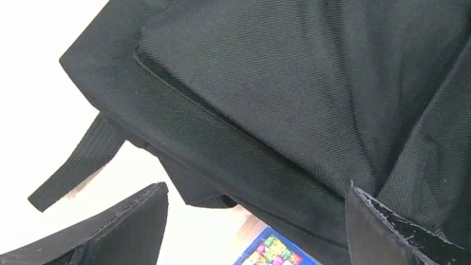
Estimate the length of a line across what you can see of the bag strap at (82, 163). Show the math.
Physical size ~ 7.4 cm
Edge pixels: (43, 210), (113, 127)
Size in the image = sqrt((113 - 43)**2 + (210 - 127)**2) = 109 px
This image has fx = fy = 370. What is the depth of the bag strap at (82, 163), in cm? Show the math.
Distance = focal length * physical size / size in the image = 370 * 7.4 / 109 = 25.1 cm
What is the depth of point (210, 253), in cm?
24.5
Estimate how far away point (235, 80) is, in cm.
18.3
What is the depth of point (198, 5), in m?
0.184
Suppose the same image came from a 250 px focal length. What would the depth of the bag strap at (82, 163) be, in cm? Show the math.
Distance = focal length * physical size / size in the image = 250 * 7.4 / 109 = 17.0 cm
